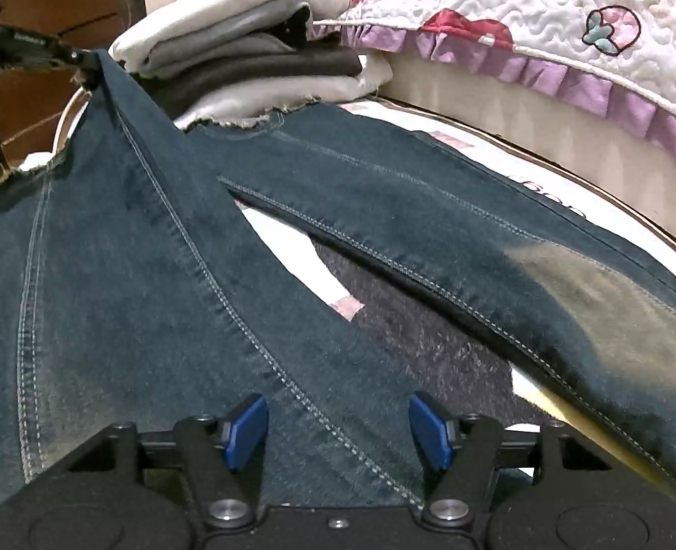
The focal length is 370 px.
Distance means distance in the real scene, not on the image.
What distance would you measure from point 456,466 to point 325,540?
0.033 m

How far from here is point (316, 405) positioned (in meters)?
0.147

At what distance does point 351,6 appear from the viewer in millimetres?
520

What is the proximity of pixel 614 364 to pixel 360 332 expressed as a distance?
0.451 ft

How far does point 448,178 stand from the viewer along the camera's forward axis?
318 millimetres

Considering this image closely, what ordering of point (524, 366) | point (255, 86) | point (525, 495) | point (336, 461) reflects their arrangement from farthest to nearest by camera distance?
point (255, 86) > point (524, 366) > point (336, 461) > point (525, 495)

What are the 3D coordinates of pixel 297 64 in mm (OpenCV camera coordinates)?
(-59, -316, 491)

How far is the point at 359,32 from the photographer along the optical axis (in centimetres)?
53.0

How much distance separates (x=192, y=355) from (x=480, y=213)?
224 millimetres

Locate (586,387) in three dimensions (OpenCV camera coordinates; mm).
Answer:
(118, 49, 142)

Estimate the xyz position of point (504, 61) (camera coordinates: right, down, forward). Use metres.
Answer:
(0.215, -0.286, 0.396)

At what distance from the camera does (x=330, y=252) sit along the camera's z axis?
0.246m

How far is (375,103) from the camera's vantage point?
58.2 centimetres

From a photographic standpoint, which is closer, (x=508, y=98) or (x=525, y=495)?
(x=525, y=495)

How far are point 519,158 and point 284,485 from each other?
0.437m

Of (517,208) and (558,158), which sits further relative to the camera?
(558,158)

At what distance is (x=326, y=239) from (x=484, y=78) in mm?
380

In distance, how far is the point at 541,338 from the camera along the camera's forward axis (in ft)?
0.546

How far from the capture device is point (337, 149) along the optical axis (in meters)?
0.374

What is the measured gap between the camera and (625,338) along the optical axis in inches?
6.38

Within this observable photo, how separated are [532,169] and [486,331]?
0.291 m

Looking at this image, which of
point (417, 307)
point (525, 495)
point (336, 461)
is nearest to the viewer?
point (525, 495)
